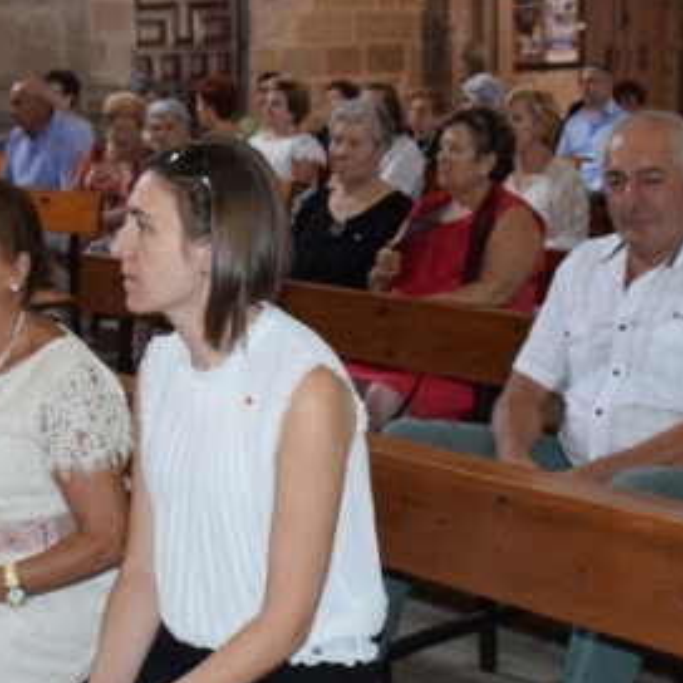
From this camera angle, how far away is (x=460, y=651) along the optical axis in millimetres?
4420

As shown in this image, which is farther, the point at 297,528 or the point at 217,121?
the point at 217,121

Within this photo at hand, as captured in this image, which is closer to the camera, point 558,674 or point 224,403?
point 224,403

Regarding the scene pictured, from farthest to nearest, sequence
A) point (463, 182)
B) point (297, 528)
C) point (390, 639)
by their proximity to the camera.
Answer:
point (463, 182) > point (390, 639) > point (297, 528)

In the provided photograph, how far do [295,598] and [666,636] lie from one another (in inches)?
23.0

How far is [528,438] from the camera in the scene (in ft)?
12.6

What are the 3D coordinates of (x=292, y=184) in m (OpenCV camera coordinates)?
(-0.22, -0.70, 7.78)

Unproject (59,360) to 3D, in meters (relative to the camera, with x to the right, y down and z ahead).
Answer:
(-0.49, 0.03, 2.99)

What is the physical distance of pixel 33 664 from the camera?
291 centimetres

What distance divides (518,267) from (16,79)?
5541mm

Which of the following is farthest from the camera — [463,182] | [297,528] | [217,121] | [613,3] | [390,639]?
[613,3]

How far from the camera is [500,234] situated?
194 inches

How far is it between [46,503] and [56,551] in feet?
0.35

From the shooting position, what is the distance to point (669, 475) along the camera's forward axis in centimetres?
347

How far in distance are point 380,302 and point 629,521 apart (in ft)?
6.68

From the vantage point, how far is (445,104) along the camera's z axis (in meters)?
13.1

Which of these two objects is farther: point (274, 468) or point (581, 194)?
point (581, 194)

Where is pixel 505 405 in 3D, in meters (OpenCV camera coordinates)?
(0.36, 0.14, 3.89)

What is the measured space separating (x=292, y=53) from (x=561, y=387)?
8.91 m

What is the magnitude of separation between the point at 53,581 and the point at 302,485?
685mm

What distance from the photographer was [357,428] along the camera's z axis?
8.17 feet

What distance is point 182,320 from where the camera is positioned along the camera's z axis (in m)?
2.52

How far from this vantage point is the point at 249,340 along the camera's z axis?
2.51 m
